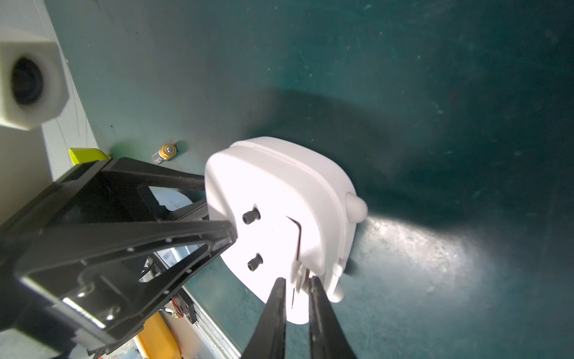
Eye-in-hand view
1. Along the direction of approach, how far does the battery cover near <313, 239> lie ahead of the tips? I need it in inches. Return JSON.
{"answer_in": 0.3}
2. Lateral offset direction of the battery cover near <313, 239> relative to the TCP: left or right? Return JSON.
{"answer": "right"}
